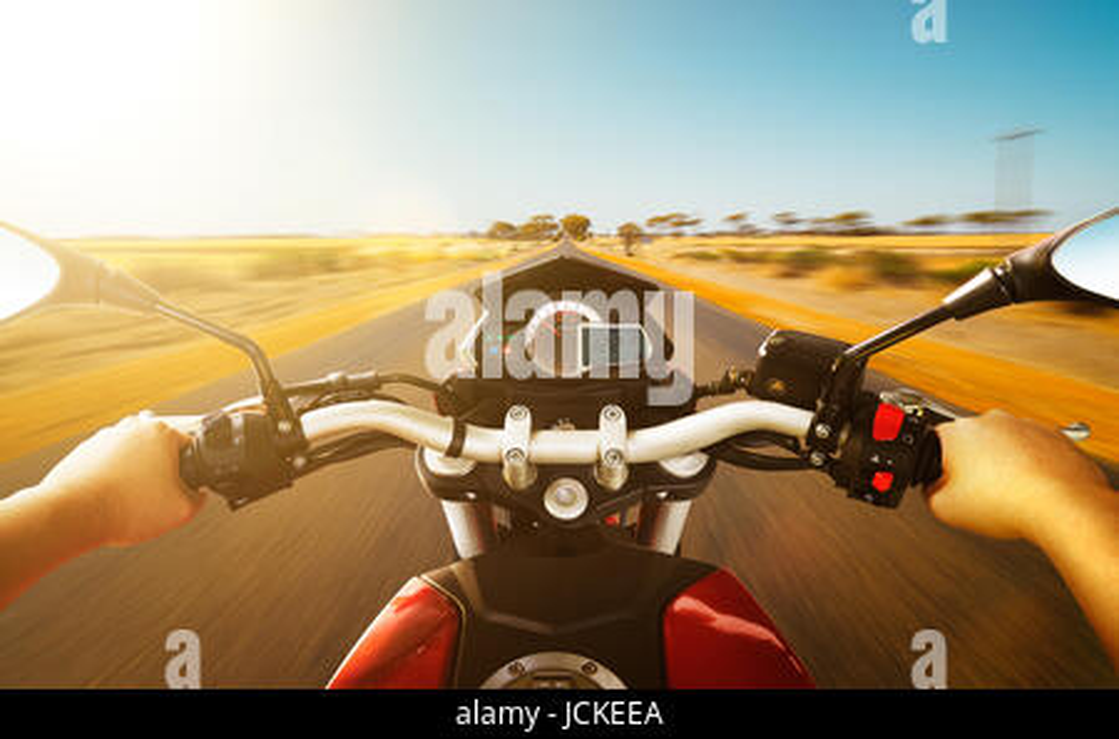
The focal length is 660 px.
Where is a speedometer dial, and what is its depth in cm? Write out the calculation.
Position in the image: (558, 337)
Opposite edges: (543, 374), (570, 302)
Size in the image = √((570 − 543)² + (374 − 302)²) = 77 px
Real size ≈ 7.2 cm
Depth = focal length × real size / size in the image = 660 × 7.2 / 77 = 61.7 cm
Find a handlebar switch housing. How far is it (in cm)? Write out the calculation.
Position in the image: (886, 451)
Opposite edges: (849, 496), (926, 409)
Size in the image = √((926 − 849)² + (496 − 409)²) = 116 px
Real size ≈ 8.0 cm
Depth = focal length × real size / size in the image = 660 × 8.0 / 116 = 45.5 cm
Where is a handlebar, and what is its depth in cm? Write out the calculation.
Position in the image: (389, 424)
Opposite edges: (172, 424), (933, 439)
Size in the image = √((933 − 172)² + (439 − 424)²) = 761 px
Real size ≈ 54.6 cm
Depth = focal length × real size / size in the image = 660 × 54.6 / 761 = 47.4 cm
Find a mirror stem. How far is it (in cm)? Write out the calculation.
Position in the image: (262, 374)
Opposite edges: (162, 302), (304, 446)
Size in the image = √((304 − 162)² + (446 − 302)²) = 202 px
Real size ≈ 14.9 cm
Depth = focal length × real size / size in the image = 660 × 14.9 / 202 = 48.7 cm
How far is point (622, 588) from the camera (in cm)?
45.4
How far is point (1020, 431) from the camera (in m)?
0.433
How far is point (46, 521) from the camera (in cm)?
40.4
